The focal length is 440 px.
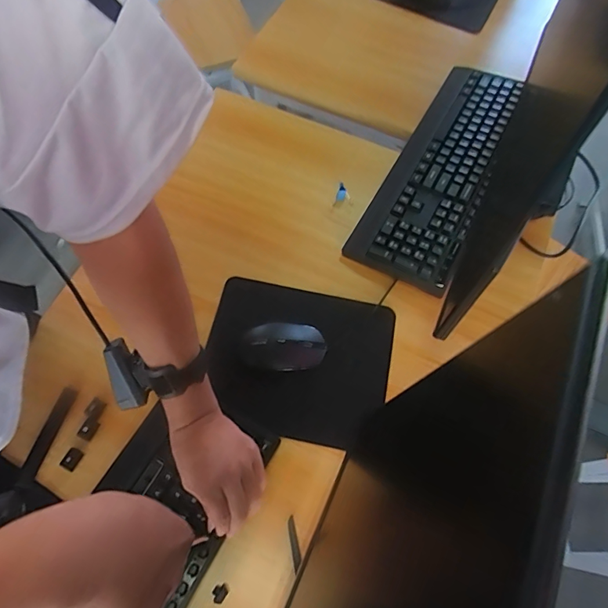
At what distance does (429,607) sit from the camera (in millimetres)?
448

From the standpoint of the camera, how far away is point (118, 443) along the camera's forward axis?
51.6cm

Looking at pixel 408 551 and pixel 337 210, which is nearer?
pixel 408 551

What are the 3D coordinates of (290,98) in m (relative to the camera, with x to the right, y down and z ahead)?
(-0.023, -0.366, 0.783)

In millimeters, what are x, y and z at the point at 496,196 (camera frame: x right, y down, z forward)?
(275, -152, 624)

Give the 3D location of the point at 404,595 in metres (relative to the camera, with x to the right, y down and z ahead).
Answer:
(0.105, 0.304, 0.457)

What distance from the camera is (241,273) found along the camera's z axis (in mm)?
613

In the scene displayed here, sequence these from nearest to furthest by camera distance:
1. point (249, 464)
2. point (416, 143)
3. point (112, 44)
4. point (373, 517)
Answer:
point (112, 44) → point (249, 464) → point (373, 517) → point (416, 143)

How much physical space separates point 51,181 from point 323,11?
31.37 inches

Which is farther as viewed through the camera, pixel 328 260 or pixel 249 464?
pixel 328 260

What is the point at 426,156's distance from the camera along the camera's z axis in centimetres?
66.9

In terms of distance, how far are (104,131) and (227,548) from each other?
0.43m

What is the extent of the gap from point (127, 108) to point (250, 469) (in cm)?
34.2

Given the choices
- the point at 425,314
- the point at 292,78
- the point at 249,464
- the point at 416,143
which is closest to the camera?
the point at 249,464

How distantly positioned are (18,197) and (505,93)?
2.378 feet

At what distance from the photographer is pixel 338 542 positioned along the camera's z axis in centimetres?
49.0

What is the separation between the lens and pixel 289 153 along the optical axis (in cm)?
71.3

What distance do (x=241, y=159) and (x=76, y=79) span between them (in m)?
0.45

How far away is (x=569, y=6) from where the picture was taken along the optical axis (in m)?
0.88

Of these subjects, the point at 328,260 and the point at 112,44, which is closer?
the point at 112,44

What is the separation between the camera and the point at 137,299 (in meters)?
0.38

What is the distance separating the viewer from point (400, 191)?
2.134 ft

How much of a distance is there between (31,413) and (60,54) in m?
0.43
